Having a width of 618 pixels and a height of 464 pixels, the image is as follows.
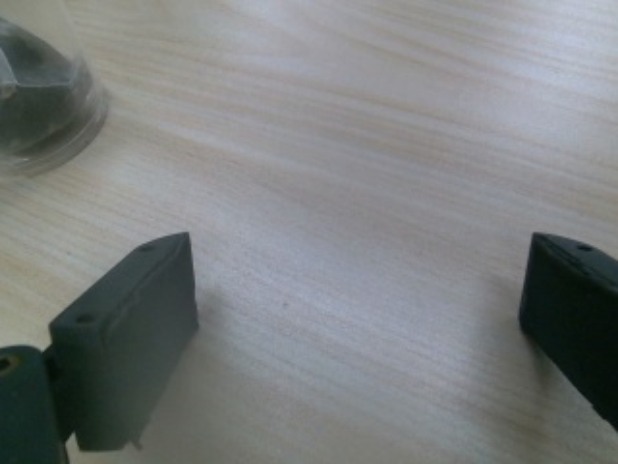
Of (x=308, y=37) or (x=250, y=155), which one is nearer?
(x=250, y=155)

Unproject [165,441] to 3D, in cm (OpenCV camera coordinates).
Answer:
(-3.2, 4.6, 9.2)

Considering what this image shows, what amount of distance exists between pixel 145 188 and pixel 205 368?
0.057m

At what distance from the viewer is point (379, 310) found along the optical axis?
0.106 metres

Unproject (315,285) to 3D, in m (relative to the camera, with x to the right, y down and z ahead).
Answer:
(0.002, 0.014, 0.109)

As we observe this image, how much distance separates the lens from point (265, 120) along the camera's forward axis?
136 millimetres

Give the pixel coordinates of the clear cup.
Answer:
(4, 82)

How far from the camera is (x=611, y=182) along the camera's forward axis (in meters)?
0.123

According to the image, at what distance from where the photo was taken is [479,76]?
0.144 metres

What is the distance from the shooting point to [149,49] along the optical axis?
0.154 m

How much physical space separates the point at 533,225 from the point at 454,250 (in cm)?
2.5

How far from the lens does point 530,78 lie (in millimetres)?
143

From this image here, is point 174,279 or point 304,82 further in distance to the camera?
point 304,82

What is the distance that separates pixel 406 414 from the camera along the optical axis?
0.308 feet

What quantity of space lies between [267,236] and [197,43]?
0.086 m

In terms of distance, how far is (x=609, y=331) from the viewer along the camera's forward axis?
0.066m

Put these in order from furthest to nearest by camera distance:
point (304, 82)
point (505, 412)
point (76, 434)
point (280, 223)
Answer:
point (304, 82)
point (280, 223)
point (505, 412)
point (76, 434)

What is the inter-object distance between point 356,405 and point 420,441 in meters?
0.016
